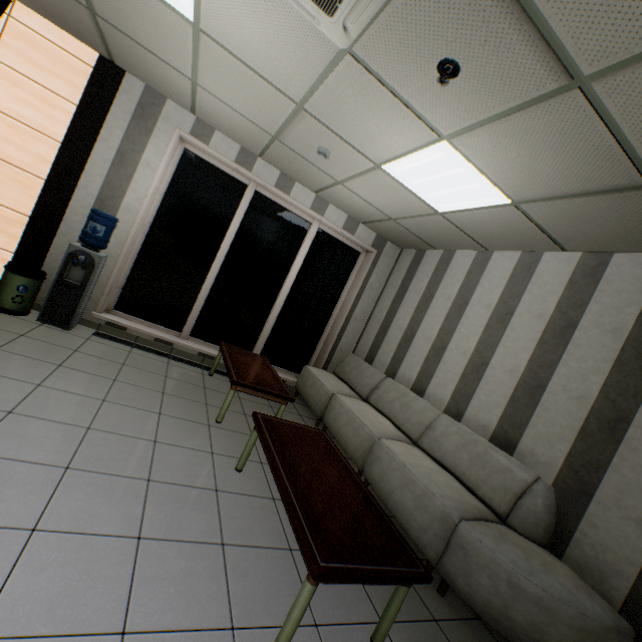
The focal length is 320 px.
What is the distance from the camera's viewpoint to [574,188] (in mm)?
2465

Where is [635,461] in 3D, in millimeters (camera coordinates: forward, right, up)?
(2426, 2377, -1065)

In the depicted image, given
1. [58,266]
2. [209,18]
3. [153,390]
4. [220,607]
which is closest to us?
[220,607]

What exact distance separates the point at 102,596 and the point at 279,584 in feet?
3.12

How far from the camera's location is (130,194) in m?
4.38

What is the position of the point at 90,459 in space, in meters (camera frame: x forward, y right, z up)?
(2.23, -1.60, -0.96)

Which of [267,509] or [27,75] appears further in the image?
[27,75]

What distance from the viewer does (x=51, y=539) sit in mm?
1620

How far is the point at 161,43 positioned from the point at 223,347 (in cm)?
340

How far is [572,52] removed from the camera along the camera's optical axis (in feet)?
5.17

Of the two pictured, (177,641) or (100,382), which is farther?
(100,382)

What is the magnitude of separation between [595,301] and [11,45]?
22.4 ft

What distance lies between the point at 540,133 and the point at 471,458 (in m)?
2.90

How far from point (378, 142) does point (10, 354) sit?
13.1 feet

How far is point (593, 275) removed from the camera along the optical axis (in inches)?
124

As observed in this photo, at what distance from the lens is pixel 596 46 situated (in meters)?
1.51

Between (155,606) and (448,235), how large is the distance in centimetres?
463

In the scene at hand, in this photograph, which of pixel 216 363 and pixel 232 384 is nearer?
pixel 232 384

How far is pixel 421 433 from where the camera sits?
390 centimetres

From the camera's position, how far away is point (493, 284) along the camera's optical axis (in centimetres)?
410

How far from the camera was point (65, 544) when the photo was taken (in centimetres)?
163

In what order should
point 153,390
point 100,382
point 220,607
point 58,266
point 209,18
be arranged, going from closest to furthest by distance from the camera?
point 220,607 → point 209,18 → point 100,382 → point 153,390 → point 58,266

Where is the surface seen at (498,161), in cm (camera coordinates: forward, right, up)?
(256, 141, 128)
